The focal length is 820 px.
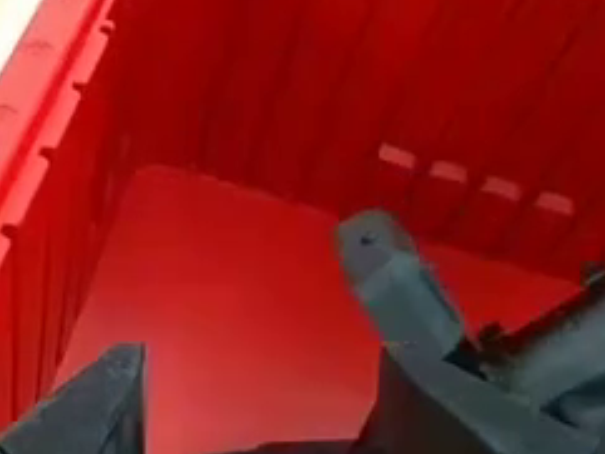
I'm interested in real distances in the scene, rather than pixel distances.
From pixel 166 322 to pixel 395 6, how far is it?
0.654ft

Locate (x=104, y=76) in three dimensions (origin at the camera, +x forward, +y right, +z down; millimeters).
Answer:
(294, -73, -55)

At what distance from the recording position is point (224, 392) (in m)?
0.42

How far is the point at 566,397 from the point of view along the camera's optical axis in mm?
268

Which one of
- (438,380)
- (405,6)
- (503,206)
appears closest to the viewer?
(438,380)

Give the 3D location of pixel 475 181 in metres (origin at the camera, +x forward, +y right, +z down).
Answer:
(0.487, 0.096, -0.026)

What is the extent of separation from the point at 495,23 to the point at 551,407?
0.21 metres

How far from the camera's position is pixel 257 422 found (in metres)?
0.41

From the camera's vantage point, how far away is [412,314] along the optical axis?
0.815 feet

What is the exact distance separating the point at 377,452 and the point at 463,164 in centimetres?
22.1

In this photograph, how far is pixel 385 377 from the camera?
11.1cm

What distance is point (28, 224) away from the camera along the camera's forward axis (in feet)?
0.75

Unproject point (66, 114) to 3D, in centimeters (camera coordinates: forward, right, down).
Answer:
(24.7, -7.4, -3.5)

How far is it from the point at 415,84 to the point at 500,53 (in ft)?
0.14

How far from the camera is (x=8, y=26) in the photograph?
0.55 m

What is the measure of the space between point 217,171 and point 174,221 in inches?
1.82

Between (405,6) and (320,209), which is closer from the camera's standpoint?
(405,6)

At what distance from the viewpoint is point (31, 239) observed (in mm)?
237

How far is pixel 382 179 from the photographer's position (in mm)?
492

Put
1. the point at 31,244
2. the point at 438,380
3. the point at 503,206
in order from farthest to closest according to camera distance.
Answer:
the point at 503,206 > the point at 31,244 > the point at 438,380

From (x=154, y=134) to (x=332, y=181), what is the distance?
0.362ft

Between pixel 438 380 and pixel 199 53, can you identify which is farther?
pixel 199 53
